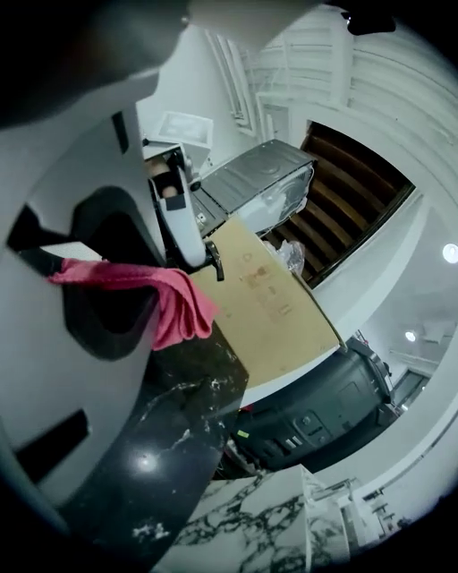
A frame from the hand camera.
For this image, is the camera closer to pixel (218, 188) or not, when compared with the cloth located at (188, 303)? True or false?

False.

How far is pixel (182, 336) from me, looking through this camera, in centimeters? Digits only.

10.8

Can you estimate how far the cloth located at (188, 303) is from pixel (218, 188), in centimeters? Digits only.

99.2

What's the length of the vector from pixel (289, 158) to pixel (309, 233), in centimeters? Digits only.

112.1

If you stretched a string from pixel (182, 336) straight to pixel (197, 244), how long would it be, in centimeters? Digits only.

8.6

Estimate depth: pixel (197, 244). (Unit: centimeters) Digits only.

12.9

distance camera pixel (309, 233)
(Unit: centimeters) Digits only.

162.9

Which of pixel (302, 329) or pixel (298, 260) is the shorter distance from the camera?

pixel (302, 329)

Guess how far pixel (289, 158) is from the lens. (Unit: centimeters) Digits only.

74.6

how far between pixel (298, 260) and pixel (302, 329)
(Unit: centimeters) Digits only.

29.1

